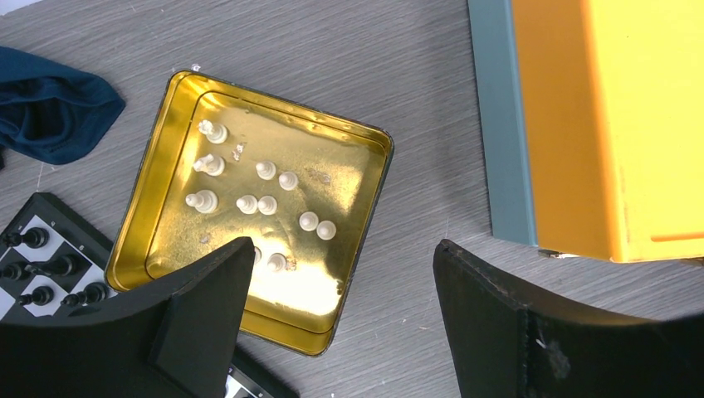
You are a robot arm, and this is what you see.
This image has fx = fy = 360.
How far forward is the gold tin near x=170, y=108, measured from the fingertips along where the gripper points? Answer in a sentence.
The fingertips would draw even with the gold tin near x=170, y=108 after a forward move of 14.5 cm.

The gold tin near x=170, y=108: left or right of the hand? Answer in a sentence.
In the photo, the gold tin near x=170, y=108 is found to the left of the gripper.

